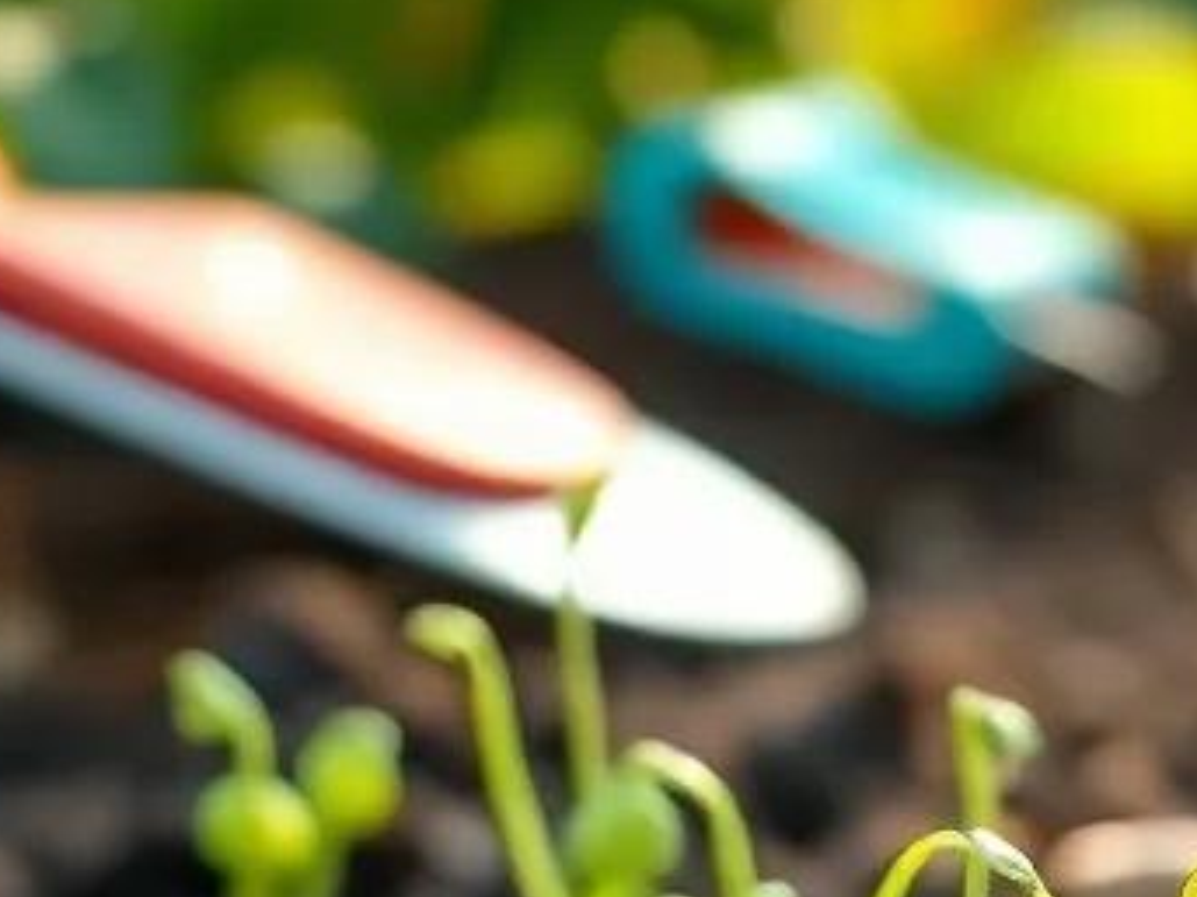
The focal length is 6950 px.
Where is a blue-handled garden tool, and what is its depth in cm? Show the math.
Position in the image: (863, 253)
Edge pixels: (612, 172), (1156, 347)
Apparent size = sqrt((1156 - 612)^2 + (347 - 172)^2) = 571 px
Real size ≈ 5.9 cm
Depth = focal length * real size / apparent size = 6950 * 5.9 / 571 = 71.8 cm
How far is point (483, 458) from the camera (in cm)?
61.4
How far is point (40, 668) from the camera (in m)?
0.662
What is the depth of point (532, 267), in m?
0.767
